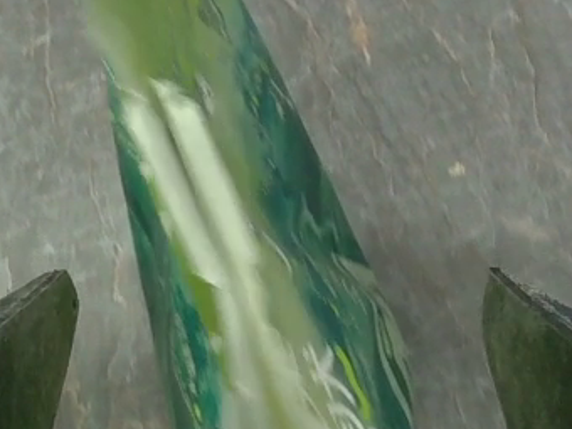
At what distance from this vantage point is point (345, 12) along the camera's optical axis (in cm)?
47.9

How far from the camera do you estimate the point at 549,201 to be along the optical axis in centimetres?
40.7

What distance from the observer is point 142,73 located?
0.145 metres

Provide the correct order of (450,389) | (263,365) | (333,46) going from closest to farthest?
(263,365), (450,389), (333,46)

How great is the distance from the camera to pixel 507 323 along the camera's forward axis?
0.436ft

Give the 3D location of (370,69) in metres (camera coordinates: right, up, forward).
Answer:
(0.054, 0.091, 0.455)

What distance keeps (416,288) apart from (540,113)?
14.0 cm

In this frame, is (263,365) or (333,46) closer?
(263,365)

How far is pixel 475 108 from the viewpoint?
1.438 feet

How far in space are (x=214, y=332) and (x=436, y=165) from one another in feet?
0.963

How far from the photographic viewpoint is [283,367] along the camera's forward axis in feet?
0.480

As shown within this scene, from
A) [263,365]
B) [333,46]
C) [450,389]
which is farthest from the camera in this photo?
[333,46]

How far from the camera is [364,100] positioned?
445 mm

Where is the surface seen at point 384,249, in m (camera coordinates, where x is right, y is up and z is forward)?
(0.054, -0.019, 0.397)

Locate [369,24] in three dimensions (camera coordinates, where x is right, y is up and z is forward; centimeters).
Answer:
(5.5, 12.5, 47.3)

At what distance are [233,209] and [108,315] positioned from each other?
0.255m

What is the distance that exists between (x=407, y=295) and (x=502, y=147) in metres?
0.111

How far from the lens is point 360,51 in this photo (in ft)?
1.516

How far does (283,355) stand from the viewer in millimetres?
147

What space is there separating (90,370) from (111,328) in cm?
2.4

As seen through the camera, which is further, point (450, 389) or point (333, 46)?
point (333, 46)
